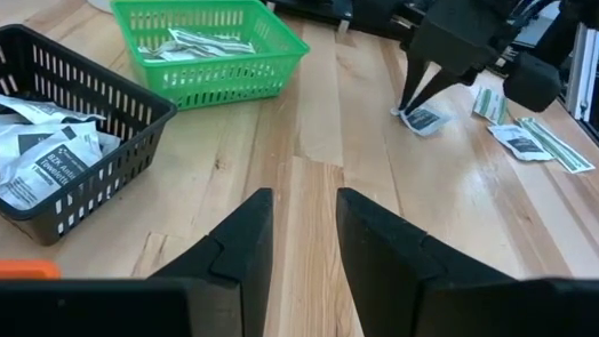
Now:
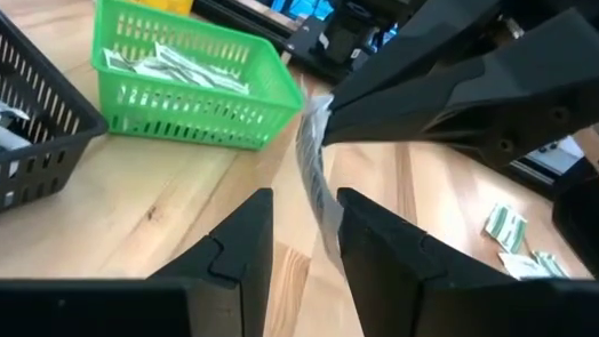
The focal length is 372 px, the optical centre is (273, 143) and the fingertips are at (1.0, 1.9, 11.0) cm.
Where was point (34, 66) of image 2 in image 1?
[100, 77]
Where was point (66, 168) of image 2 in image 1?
[153, 146]
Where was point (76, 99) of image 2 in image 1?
[146, 95]
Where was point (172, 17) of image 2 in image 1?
[172, 2]
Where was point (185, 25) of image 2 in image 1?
[185, 6]
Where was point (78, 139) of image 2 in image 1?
[159, 124]
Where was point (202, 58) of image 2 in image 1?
[207, 30]
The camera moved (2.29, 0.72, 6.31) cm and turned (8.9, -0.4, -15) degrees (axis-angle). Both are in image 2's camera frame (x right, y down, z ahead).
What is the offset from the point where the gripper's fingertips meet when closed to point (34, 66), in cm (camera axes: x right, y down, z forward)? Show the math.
Same point in image 1: (100, 77)
Lens distortion: small
With the camera's turn undone = (100, 77) rotated by (-8.9, 0.4, 15) degrees = (122, 94)
Shift in x = 122 - 34 = 88 px
Pixels from centre = 122 - 273 = -151 px
Depth = (focal length * move right - pixels from centre * move ahead) / shift = (372 * 2.29 - (-151) * 6.31) / 88 = (851.88 - (-952.81)) / 88 = 1804.69 / 88 = 20.5 cm
Right of the camera = (x - centre x) * depth / focal length = (34 - 273) * 20.5 / 372 = -13.2 cm
Down from the camera = (y - centre y) * depth / focal length = (66 - 143) * 20.5 / 372 = -4.2 cm
Offset = (right, down, depth) - fingertips = (-13.2, -4.2, 20.5) - (1.0, 1.9, 11.0) = (-14.2, -6.1, 9.5) cm
If I closed now, would that point be between the fingertips? no
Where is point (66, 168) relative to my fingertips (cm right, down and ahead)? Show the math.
Same point in image 1: (153, 146)
Lens distortion: small
With the camera's turn undone = (153, 146) rotated by (-8.9, 0.4, 15) degrees = (151, 172)
Shift in x = 151 - 66 = 85 px
Pixels from centre = 151 - 273 = -122 px
Depth = (focal length * move right - pixels from centre * move ahead) / shift = (372 * 2.29 - (-122) * 6.31) / 85 = (851.88 - (-769.82)) / 85 = 1621.7 / 85 = 19.1 cm
Right of the camera = (x - centre x) * depth / focal length = (66 - 273) * 19.1 / 372 = -10.6 cm
Down from the camera = (y - centre y) * depth / focal length = (168 - 143) * 19.1 / 372 = 1.3 cm
Offset = (right, down, depth) - fingertips = (-10.6, 1.3, 19.1) - (1.0, 1.9, 11.0) = (-11.6, -0.6, 8.1) cm
If I closed now, would that point be between the fingertips? no
